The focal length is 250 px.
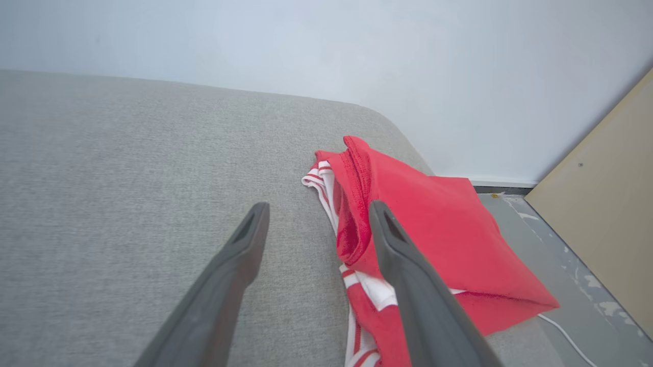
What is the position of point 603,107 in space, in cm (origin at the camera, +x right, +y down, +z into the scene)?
(81.5, -28.2, 69.7)

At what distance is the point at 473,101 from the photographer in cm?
60.2

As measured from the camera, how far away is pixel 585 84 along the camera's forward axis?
62.9 cm

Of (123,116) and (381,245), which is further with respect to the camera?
(123,116)

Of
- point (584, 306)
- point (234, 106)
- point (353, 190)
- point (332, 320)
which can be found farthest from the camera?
point (584, 306)

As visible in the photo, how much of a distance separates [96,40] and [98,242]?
17.80 inches

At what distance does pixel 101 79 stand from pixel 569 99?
1.00 metres

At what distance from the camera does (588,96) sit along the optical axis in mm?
656

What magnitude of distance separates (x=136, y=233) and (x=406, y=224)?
18.2 centimetres

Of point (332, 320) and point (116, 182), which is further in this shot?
point (116, 182)

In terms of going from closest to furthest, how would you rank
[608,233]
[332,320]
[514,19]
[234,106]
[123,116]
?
1. [332,320]
2. [123,116]
3. [234,106]
4. [514,19]
5. [608,233]

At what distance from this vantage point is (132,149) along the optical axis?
0.20 metres

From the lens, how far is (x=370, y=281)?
0.15m

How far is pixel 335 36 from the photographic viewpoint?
1.502ft

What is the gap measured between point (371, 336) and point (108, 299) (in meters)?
0.15

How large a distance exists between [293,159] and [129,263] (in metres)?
0.15

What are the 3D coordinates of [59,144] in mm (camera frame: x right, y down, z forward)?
(-214, -47, 189)

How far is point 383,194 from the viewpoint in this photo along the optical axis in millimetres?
188

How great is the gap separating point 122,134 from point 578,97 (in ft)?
3.29

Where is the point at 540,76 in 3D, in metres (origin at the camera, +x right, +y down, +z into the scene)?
(0.517, -0.308, 0.588)

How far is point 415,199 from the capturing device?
0.20 meters

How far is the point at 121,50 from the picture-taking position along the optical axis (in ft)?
1.33

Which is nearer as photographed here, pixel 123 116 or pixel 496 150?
pixel 123 116
